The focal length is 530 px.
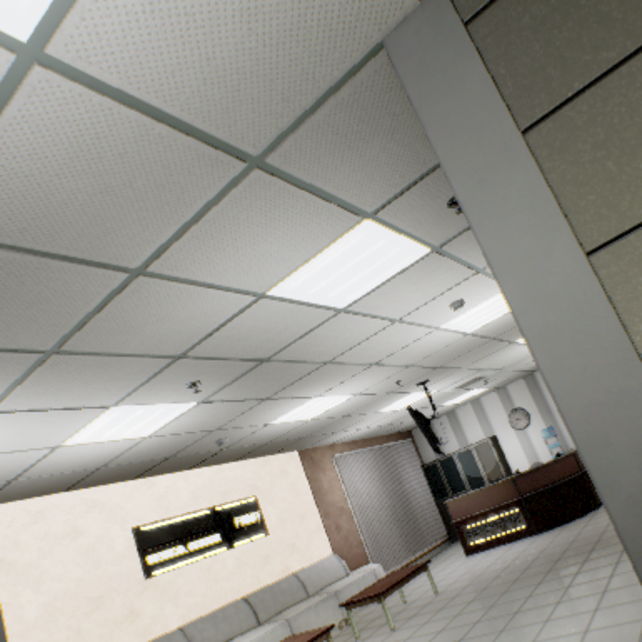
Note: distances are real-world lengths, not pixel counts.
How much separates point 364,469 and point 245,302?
9.22 meters

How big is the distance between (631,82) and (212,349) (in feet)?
11.7

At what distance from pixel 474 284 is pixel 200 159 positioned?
3508mm

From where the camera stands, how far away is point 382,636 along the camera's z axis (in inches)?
267

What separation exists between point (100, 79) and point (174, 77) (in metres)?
0.25

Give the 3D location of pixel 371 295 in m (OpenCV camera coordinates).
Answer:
(0.46, -0.20, 4.67)

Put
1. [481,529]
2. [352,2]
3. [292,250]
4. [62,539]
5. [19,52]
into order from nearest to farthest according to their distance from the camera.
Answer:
[19,52] < [352,2] < [292,250] < [62,539] < [481,529]

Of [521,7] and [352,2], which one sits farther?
[352,2]

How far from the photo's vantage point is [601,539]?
714 centimetres

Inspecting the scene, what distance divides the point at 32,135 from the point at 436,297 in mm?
3889

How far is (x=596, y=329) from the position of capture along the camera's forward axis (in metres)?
1.64

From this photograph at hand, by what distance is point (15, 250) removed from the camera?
2698 mm

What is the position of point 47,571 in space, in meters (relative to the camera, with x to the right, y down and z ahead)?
(-3.32, 3.10, 6.62)

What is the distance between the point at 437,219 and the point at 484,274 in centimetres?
163

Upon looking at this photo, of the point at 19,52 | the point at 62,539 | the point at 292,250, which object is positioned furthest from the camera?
the point at 62,539

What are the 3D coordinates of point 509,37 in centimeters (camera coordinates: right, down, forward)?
(68, -99, 195)

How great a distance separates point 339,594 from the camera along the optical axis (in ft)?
28.2

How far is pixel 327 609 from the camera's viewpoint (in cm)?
823

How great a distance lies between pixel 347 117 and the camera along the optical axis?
2587 mm

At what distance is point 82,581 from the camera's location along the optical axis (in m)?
6.83

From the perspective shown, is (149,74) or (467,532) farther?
(467,532)

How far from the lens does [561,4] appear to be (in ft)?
6.08

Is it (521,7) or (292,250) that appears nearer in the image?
(521,7)
